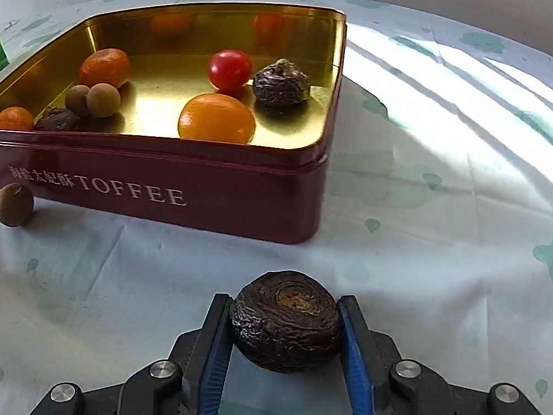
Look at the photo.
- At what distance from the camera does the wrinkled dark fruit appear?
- 0.102 m.
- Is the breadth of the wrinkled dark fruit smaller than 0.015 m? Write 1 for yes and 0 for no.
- 0
